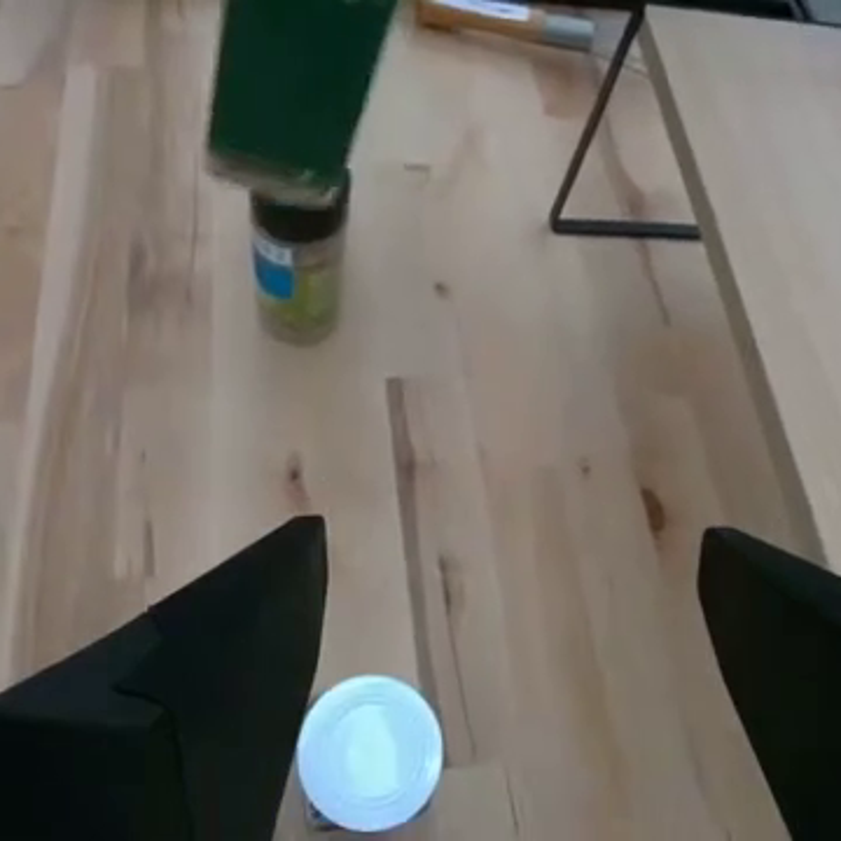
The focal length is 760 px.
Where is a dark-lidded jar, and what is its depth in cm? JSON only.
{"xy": [295, 230], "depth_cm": 33.0}
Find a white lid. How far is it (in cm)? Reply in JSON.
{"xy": [367, 737], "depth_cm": 23.2}
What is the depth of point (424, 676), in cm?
34.7
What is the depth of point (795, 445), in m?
0.262
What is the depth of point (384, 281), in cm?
44.1
